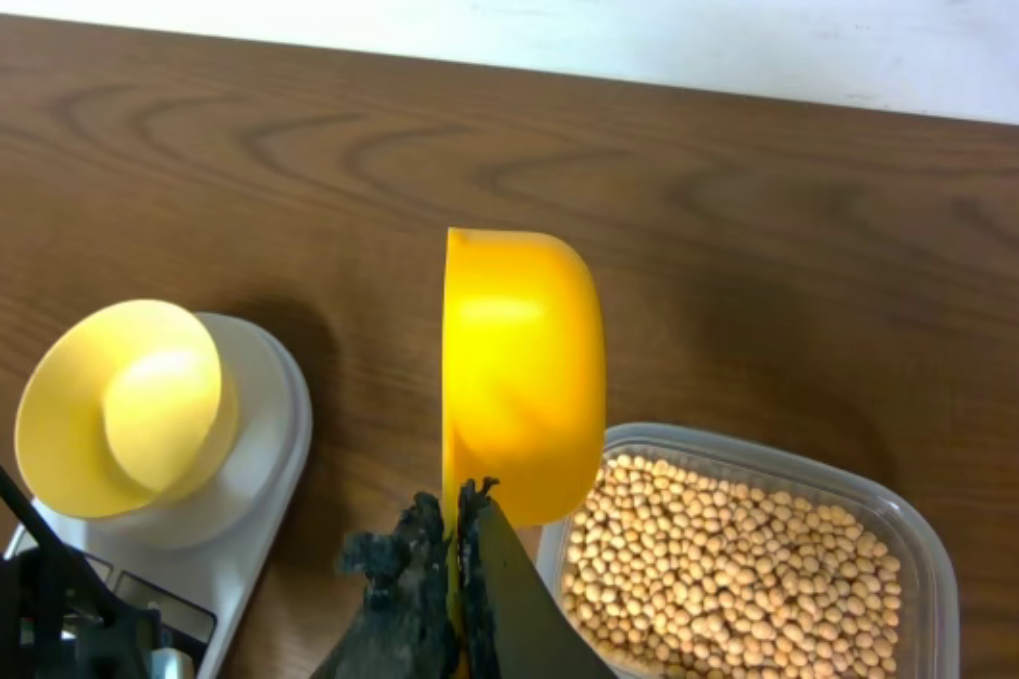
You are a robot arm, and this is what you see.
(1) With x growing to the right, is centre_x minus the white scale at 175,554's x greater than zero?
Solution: yes
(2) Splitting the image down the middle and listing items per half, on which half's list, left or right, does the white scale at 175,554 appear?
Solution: left
